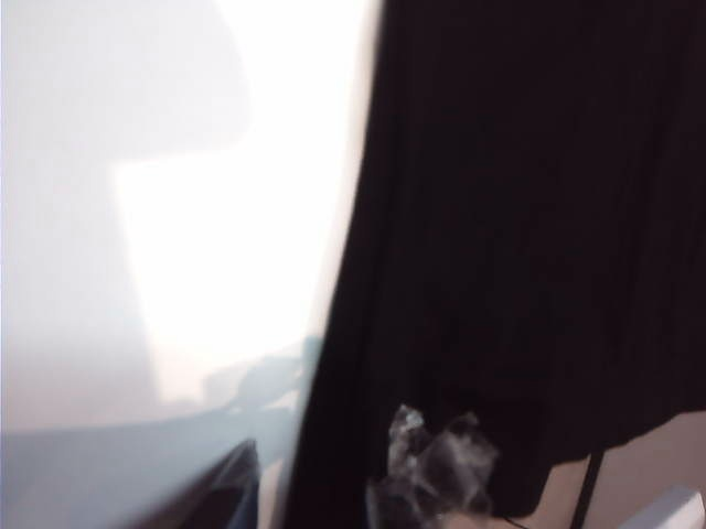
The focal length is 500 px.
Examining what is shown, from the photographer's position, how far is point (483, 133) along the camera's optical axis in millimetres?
130

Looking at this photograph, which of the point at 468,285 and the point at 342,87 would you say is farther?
the point at 468,285

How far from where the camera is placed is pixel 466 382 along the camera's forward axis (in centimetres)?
14.6

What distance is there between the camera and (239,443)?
107 mm

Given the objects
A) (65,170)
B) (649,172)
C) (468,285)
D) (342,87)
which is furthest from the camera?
(649,172)

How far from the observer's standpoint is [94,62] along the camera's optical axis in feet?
0.241

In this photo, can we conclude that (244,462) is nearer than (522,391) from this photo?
Yes

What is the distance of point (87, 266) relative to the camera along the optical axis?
0.079 m

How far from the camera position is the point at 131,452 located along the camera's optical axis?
0.302 ft

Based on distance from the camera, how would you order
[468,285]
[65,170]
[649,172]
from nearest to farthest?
[65,170] < [468,285] < [649,172]

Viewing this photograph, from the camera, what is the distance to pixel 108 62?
0.075 metres

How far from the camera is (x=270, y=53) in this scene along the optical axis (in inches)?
3.58

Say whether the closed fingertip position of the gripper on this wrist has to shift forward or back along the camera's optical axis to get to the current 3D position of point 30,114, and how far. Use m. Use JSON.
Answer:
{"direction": "back", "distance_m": 0.025}

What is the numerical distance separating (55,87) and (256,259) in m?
0.043

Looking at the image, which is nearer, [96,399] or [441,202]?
[96,399]

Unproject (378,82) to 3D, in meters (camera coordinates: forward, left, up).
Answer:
(0.107, -0.004, 0.039)

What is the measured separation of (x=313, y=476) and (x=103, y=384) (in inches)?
2.27

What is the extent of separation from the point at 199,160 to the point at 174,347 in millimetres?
34

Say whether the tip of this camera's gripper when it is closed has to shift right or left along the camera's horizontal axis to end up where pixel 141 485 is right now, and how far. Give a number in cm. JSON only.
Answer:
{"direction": "left", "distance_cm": 3.2}

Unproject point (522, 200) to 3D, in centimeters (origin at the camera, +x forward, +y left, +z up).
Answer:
(14.6, -4.6, 1.9)

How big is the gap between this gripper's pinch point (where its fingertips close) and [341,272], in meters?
0.041

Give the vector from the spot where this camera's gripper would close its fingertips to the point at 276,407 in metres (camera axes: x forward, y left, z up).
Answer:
(0.015, 0.010, 0.007)

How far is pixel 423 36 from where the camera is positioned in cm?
11.1

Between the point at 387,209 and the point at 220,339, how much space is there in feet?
0.158

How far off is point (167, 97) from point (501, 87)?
8.6 cm

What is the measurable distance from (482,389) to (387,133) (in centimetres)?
8.4

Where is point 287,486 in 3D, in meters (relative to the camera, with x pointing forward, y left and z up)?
(0.118, 0.018, -0.052)
